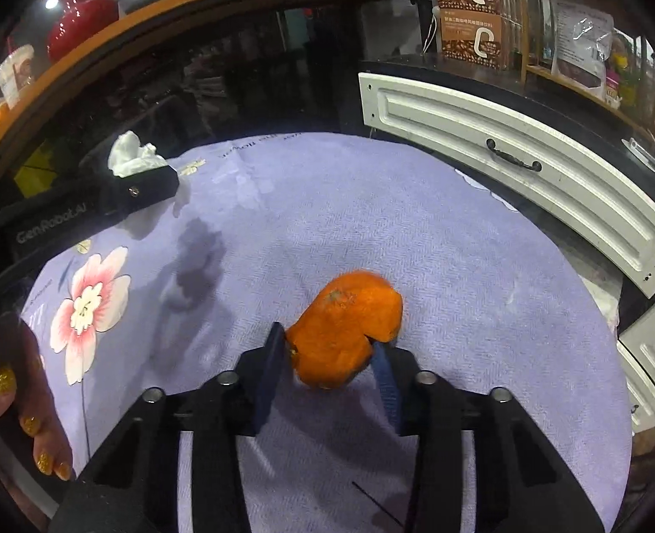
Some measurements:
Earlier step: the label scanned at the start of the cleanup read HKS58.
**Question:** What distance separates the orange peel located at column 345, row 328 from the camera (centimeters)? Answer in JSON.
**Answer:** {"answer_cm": 10.9}

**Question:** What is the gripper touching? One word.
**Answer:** Peel

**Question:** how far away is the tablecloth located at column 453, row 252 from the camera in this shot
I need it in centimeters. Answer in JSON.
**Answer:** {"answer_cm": 14.8}

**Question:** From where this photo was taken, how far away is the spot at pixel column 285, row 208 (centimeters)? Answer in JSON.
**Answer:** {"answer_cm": 19.8}

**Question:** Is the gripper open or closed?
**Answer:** Partly open, around an object

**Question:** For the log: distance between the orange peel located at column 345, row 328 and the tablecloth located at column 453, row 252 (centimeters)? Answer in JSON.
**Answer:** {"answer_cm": 8.8}

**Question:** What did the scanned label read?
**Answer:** The scanned label read HKS58.

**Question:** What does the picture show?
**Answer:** A black two-fingered gripper is at a crumpled orange peel over a round table with a light purple floral cloth, with white drawers in the background.

